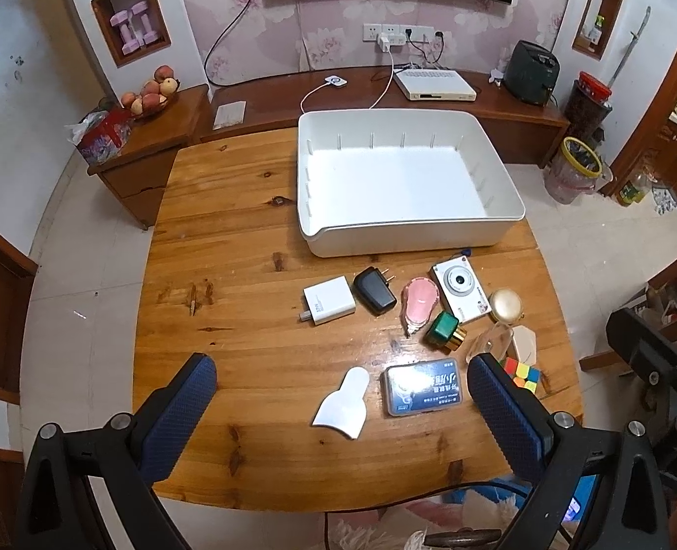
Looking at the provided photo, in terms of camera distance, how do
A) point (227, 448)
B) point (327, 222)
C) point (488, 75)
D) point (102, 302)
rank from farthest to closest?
1. point (488, 75)
2. point (102, 302)
3. point (327, 222)
4. point (227, 448)

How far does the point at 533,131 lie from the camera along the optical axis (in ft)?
3.698

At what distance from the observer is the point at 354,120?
0.458 metres

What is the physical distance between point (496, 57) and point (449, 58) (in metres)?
0.280

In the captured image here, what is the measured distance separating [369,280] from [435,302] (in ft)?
0.297

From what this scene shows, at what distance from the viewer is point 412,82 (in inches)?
40.75

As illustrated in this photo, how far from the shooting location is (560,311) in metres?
0.372

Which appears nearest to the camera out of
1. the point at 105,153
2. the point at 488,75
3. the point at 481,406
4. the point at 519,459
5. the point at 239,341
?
the point at 519,459

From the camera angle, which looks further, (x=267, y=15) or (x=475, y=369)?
(x=267, y=15)

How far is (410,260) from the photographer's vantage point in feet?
1.360

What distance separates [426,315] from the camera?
1.198ft

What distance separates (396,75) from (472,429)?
1.290 metres

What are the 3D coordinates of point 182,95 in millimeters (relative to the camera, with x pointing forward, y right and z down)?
(971, -649, -740)

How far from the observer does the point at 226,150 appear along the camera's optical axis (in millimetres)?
528

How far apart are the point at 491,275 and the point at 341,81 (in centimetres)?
108.3

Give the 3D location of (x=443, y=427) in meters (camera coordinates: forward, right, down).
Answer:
(0.317, 0.125, 0.184)

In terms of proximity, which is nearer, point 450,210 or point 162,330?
point 162,330

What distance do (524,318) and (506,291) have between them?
5.2cm

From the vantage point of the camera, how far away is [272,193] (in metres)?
0.473

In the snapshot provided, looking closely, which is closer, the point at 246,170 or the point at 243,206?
the point at 243,206

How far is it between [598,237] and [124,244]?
2.444m

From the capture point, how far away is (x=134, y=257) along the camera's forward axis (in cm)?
118.9

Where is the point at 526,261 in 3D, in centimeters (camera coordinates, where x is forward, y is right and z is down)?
(41.0, 29.5, -2.0)
